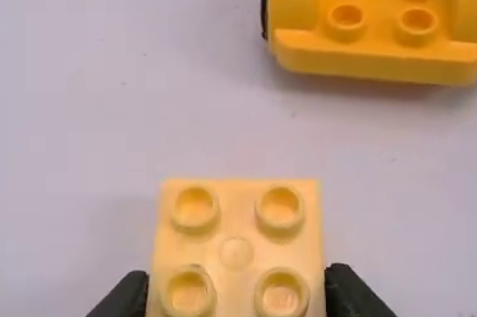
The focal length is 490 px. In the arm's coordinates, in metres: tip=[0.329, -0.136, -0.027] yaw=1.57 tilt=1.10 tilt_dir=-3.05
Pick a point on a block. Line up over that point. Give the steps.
Block: pixel (237, 250)
Where the gripper would land: (239, 293)
Error right in the picture ≈ 0.001 m
Error up in the picture ≈ 0.005 m
Picture right, in the arm's axes = (cos(yaw), sin(yaw)) = (cos(1.57), sin(1.57)) = (0.001, 1.000)
Picture up, in the arm's axes = (-sin(yaw), cos(yaw)) = (-1.000, 0.001)
Move = error right · picture right + error up · picture up = 0.001 · (0.001, 1.000) + 0.005 · (-1.000, 0.001) = (-0.005, 0.001) m
New position = tip + move = (0.329, -0.136) + (-0.005, 0.001) = (0.324, -0.135) m
Length of the move = √((-0.005)² + 0.001²) = 0.005 m
Lined up already (within 0.02 m)? 0.005 < 0.02, so yes
